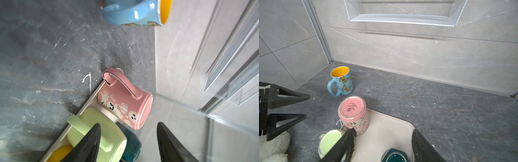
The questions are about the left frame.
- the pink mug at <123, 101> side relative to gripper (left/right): left
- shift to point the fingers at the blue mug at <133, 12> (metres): right: 0.01 and up: 0.11
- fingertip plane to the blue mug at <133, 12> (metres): 0.09
